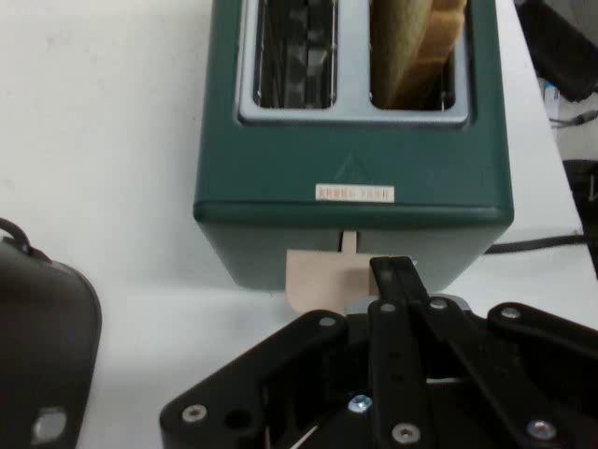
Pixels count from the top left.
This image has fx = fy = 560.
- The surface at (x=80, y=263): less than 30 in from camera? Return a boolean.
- true
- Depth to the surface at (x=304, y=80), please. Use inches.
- That's 14 in.
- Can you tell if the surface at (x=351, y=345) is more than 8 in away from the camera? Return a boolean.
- false
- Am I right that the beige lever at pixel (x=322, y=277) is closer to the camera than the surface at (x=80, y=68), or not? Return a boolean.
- true
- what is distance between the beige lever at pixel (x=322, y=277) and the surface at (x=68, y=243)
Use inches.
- I get 9 in.
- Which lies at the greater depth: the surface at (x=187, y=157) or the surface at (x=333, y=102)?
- The surface at (x=187, y=157) is more distant.
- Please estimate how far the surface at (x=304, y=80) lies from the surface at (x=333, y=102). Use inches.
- About 5 in apart.
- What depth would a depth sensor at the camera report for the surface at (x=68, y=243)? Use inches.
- Roughly 15 in.
